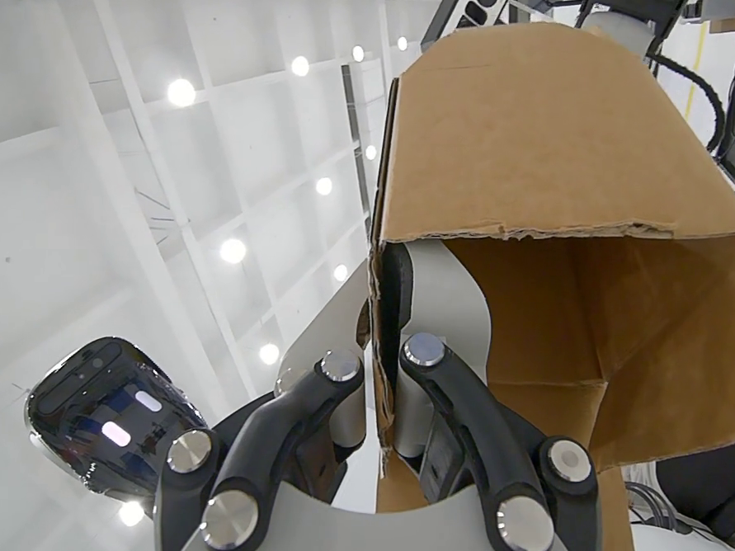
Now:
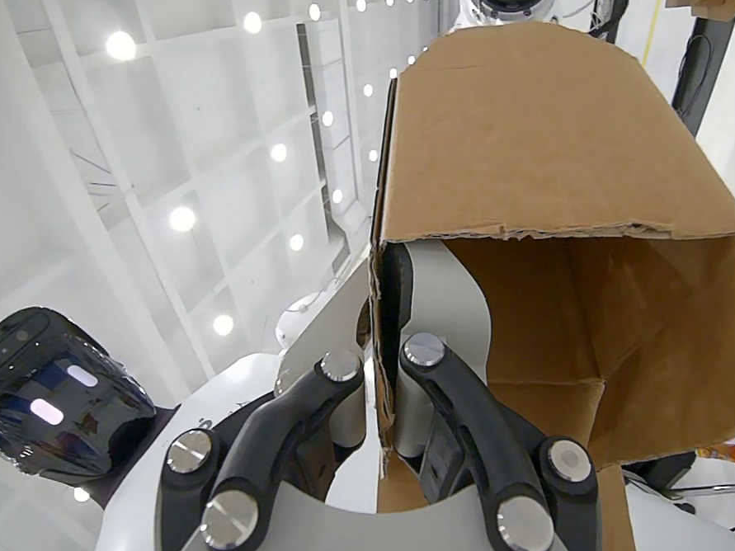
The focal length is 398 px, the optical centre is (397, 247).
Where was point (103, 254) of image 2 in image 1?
[161, 284]
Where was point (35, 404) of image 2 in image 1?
[106, 426]
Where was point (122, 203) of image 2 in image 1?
[179, 236]
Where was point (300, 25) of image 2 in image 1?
[345, 66]
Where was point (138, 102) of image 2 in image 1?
[196, 143]
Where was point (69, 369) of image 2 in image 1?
[137, 395]
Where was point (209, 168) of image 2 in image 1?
[259, 202]
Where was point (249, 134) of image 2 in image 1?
[296, 169]
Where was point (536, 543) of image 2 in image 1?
on the gripper
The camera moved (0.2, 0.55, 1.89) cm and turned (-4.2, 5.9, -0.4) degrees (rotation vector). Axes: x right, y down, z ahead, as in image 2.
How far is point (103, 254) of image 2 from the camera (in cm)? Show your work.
Match in image 1: (161, 284)
Lens distortion: small
With the camera's turn undone = (161, 284) rotated by (4.2, -5.9, 0.4) degrees = (103, 254)
Parallax in x = 103 - 103 = 0 px, too small to triangulate
Depth by eye ≈ 297.8 cm
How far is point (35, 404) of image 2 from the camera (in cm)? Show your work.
Match in image 1: (106, 426)
Lens distortion: too large to triangulate
Depth by eye ≈ 40.5 cm
